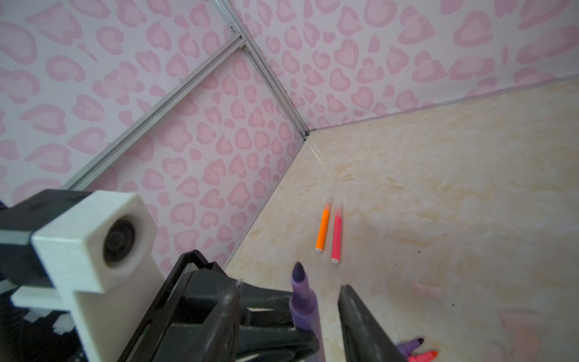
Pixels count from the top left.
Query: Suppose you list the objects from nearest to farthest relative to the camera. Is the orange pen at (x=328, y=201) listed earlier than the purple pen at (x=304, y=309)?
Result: no
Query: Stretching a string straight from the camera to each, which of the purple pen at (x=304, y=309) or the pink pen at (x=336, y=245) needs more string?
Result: the pink pen
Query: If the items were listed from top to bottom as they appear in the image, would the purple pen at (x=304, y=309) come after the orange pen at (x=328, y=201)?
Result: yes
